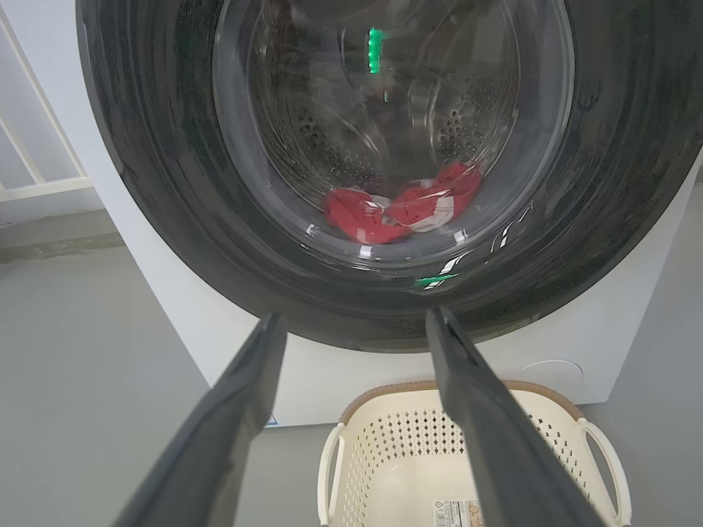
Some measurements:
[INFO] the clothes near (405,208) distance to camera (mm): 409
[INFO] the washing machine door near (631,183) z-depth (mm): 266
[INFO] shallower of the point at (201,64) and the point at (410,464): point at (201,64)
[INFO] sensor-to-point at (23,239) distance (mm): 1178
